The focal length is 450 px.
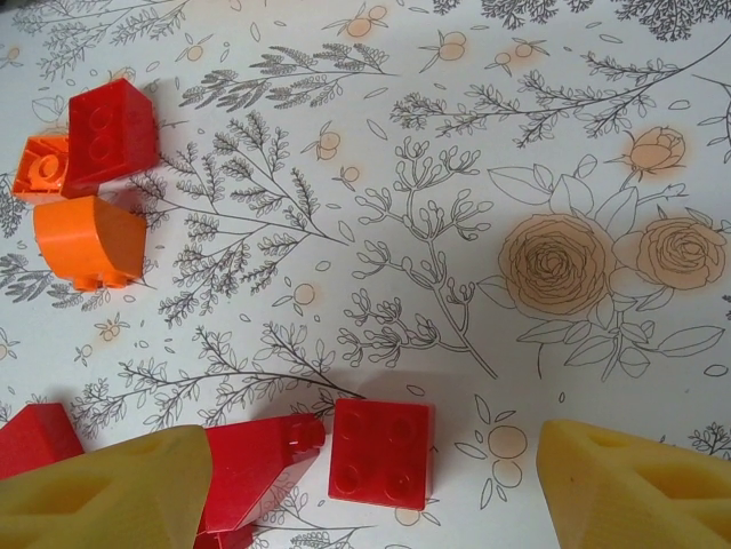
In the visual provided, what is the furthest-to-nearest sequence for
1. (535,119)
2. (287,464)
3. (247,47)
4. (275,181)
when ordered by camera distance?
(247,47), (275,181), (535,119), (287,464)

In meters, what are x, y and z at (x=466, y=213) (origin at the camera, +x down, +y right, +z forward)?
(-0.024, 0.038, 0.175)

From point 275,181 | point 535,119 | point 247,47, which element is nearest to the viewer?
point 535,119

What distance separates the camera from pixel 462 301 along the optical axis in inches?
6.58

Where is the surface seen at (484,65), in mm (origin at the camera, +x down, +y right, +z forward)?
(-89, 49, 189)

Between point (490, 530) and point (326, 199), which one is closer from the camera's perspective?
point (490, 530)

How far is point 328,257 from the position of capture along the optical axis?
0.607ft

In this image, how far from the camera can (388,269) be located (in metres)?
0.177

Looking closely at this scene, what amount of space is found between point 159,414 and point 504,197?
0.548 ft

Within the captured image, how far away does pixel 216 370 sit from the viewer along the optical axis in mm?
185

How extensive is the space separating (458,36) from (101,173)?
0.557 feet

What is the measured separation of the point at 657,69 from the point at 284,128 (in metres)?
0.155

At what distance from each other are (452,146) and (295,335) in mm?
100

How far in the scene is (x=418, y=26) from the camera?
202 millimetres

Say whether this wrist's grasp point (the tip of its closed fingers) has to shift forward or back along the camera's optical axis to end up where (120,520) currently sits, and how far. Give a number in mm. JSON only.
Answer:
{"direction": "back", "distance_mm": 31}

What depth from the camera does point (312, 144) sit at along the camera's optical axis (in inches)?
7.90

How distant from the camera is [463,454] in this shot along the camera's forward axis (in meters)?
0.154

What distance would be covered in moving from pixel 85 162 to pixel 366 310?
148mm

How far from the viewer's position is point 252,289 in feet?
0.623

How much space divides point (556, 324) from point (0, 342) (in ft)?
0.838

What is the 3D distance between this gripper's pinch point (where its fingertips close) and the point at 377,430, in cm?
5.2

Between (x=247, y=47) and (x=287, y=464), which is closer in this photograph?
(x=287, y=464)

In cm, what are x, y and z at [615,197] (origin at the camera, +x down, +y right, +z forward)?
(-2.8, 9.1, 16.3)

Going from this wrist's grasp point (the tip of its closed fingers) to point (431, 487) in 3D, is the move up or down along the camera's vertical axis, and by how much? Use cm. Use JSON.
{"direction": "down", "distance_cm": 3.8}

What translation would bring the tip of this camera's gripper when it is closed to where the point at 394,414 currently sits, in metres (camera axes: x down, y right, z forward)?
(0.010, 0.007, 0.050)

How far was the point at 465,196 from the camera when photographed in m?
0.177

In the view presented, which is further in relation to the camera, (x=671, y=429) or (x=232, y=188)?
(x=232, y=188)
